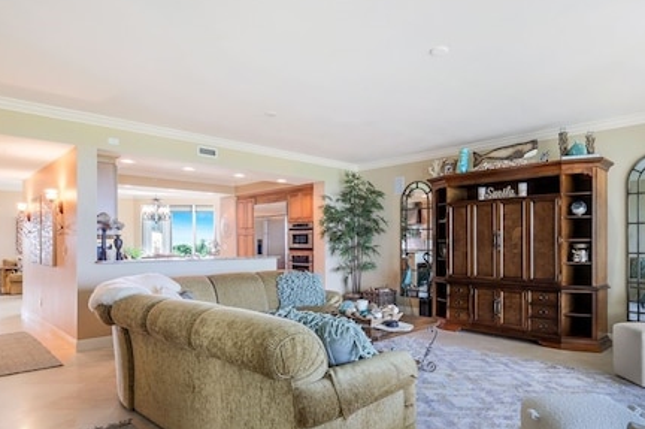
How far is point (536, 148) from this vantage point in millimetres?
5256

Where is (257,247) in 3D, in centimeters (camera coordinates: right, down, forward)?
(-128, 70, 896)

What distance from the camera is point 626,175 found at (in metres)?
4.69

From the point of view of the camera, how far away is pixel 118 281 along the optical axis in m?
3.58

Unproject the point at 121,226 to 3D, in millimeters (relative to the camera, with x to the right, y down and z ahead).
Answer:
(-2404, 172, 5553)

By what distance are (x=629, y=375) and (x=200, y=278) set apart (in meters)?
4.34

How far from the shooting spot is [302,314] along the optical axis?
2396mm

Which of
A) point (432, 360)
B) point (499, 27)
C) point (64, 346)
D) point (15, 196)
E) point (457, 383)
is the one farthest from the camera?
point (15, 196)

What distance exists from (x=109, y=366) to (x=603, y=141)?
599 centimetres

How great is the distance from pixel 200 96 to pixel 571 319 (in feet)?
15.6

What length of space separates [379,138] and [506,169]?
1.74m

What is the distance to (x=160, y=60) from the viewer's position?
3.62 metres

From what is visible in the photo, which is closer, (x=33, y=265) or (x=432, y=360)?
(x=432, y=360)

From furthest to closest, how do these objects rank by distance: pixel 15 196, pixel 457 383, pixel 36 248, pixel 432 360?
pixel 15 196, pixel 36 248, pixel 432 360, pixel 457 383

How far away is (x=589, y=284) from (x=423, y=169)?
3.05 meters

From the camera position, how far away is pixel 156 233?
13.1 m

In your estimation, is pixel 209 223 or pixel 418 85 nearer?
pixel 418 85

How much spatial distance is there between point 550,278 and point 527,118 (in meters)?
1.89

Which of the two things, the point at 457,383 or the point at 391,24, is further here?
the point at 457,383

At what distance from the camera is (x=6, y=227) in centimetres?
1123

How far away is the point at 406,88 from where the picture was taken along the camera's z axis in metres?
4.02

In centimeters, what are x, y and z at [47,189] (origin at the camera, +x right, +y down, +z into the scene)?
(-378, -32, 652)

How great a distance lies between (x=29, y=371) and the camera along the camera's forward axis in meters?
4.30
